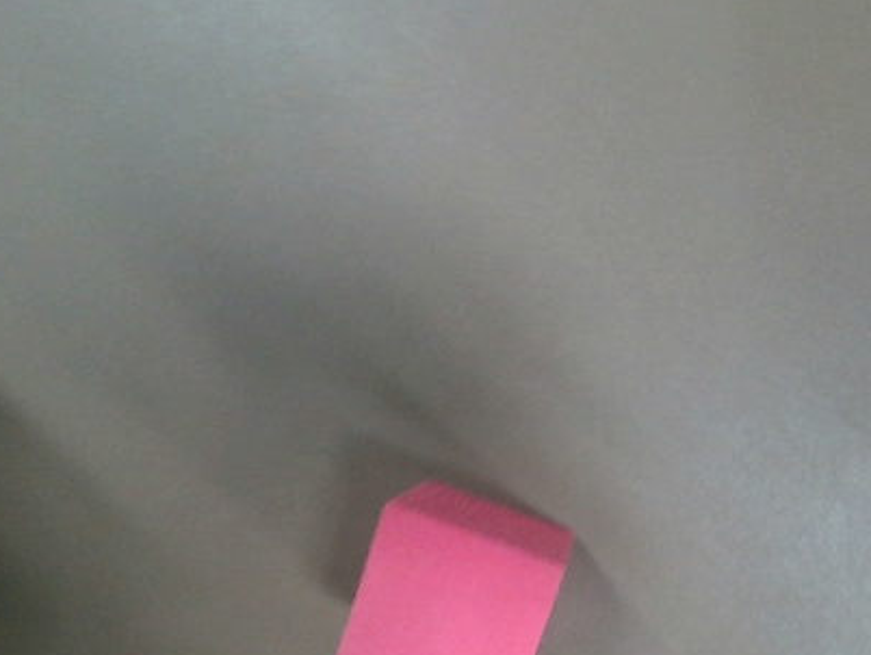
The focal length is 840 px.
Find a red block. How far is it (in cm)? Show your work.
Location: (453, 610)
Edge pixels: (363, 575), (542, 639)
Apparent span = √((542 - 363)² + (639 - 575)²) = 190 px
Physical span ≈ 5.9 cm
Depth = focal length · physical span / apparent span = 840 · 5.9 / 190 = 26.1 cm
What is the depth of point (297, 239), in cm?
31.3
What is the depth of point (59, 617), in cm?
32.6
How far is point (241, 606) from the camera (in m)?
0.32
